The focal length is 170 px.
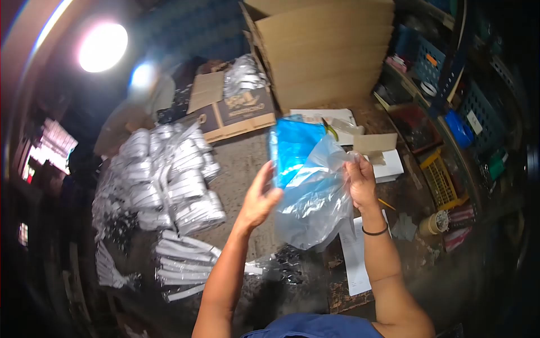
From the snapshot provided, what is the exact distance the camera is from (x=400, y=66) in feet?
1.699

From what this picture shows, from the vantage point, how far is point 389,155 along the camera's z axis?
591 mm

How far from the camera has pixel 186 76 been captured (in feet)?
3.330

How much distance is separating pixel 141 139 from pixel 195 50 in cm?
111.7

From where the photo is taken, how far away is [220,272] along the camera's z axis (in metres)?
0.310

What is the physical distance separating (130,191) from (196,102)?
56.9 cm

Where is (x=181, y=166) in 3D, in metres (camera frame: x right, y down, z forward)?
(-0.388, -0.025, 0.669)

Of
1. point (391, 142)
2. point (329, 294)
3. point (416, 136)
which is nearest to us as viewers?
point (329, 294)

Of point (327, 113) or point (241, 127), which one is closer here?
point (241, 127)

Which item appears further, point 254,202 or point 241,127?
point 241,127

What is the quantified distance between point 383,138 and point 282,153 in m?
0.432

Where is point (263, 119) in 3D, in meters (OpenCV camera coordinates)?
(-0.034, -0.226, 0.716)

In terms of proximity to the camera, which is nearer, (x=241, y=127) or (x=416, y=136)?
(x=241, y=127)

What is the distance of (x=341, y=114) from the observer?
810 mm

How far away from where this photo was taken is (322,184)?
1.088 ft

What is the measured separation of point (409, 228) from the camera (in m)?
0.512

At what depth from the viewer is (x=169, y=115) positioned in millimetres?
1015

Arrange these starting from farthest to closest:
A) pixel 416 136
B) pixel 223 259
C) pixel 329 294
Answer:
pixel 416 136
pixel 329 294
pixel 223 259

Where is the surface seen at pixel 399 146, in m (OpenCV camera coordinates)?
(0.640, -0.128, 0.689)

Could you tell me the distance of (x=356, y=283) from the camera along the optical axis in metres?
0.481

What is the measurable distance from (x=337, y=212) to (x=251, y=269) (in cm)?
43.7

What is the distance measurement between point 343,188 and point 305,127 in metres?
0.508

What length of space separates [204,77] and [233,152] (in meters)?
0.459
